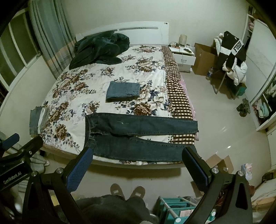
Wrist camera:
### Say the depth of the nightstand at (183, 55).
Approximately 1.514 m

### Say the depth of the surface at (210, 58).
Approximately 1.437 m

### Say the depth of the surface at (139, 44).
Approximately 1.754 m

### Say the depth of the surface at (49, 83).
Approximately 1.310 m

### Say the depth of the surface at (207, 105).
Approximately 1.495 m

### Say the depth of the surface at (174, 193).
Approximately 0.922 m

